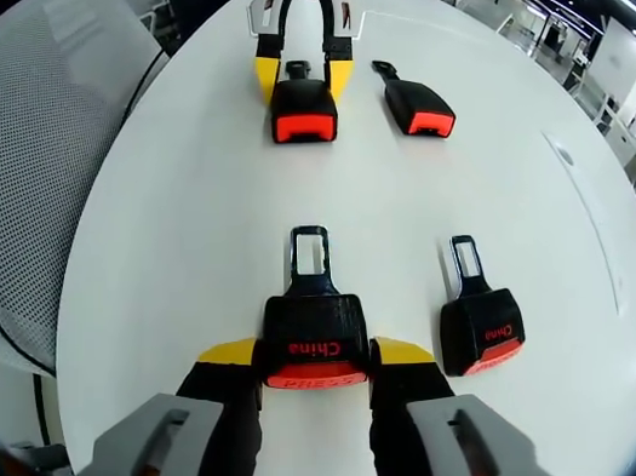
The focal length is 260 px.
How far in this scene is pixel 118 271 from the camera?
5.31 inches

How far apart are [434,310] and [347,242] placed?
2.73 inches

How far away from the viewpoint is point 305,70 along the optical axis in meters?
0.243

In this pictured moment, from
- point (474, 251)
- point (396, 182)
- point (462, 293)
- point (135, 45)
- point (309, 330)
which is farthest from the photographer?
point (135, 45)

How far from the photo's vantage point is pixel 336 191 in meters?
0.176

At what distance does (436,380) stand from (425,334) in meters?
0.069

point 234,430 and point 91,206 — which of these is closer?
point 234,430

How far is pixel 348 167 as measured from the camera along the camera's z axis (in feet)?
0.614

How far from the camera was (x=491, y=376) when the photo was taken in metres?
0.122

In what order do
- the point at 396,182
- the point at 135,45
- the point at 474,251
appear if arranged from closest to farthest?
the point at 474,251, the point at 396,182, the point at 135,45

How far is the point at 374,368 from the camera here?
9.0 cm

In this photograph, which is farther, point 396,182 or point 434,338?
point 396,182

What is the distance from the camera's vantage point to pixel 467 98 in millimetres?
267

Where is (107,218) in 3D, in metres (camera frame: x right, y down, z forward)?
(-0.165, -0.014, 0.152)

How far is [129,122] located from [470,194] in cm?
34.9

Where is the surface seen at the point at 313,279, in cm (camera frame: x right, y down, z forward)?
(-0.3, 2.2, 13.9)

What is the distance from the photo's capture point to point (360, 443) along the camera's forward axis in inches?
4.09

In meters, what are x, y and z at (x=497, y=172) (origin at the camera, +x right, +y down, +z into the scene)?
(0.179, -0.063, 0.205)

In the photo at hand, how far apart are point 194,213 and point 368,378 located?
146 mm

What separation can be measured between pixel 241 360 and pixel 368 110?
0.233 meters

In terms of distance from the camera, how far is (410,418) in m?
0.053

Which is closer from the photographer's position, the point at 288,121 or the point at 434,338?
the point at 434,338

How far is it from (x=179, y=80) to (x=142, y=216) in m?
0.211
